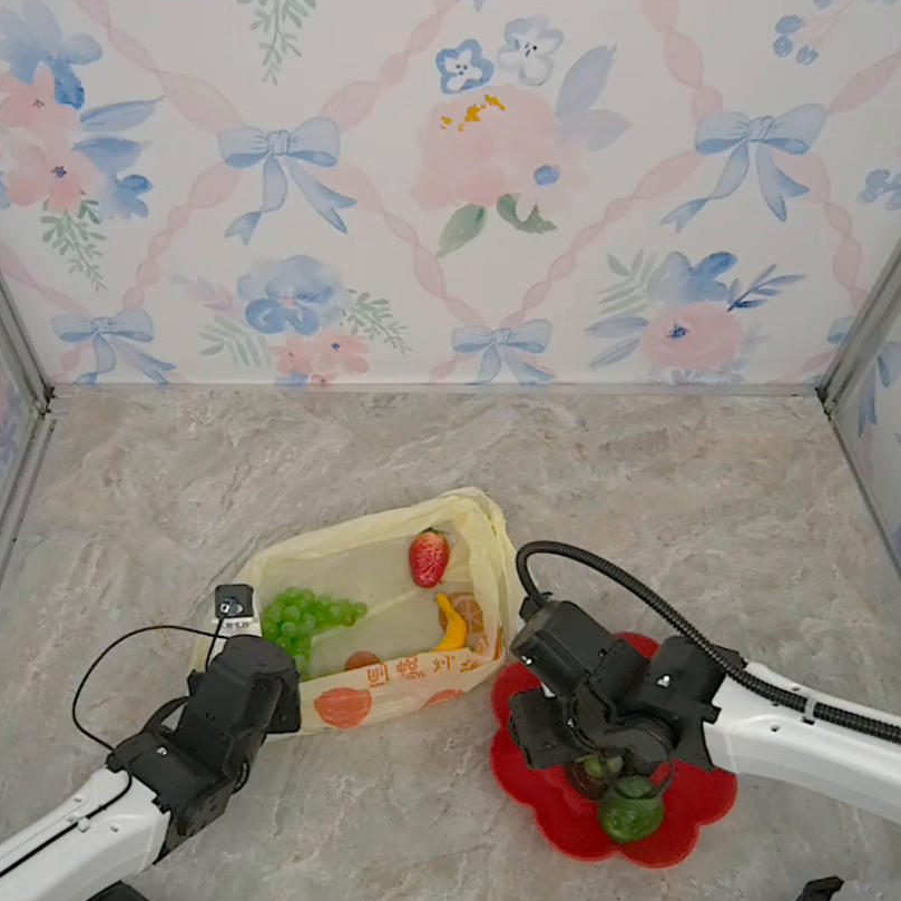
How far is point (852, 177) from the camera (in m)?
1.01
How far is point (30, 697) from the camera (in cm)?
93.2
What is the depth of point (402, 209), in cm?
104.4
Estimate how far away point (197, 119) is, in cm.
94.8
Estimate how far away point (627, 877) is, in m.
0.81
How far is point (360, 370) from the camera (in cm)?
124.1
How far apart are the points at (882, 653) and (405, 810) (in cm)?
58.0
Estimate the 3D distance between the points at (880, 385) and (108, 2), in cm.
108.6
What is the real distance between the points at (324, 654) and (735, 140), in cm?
76.9
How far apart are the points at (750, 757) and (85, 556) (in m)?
0.80
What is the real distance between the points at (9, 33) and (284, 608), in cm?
67.5
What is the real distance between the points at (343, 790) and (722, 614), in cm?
49.3
